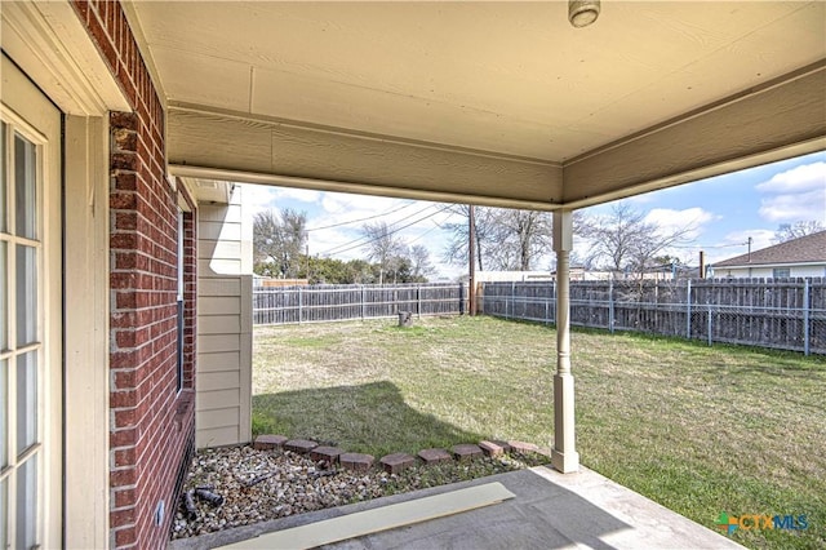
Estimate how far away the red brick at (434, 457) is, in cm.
359.4
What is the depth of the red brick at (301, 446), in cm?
379.9
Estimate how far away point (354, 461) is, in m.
3.467
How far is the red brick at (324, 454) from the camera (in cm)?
362.9
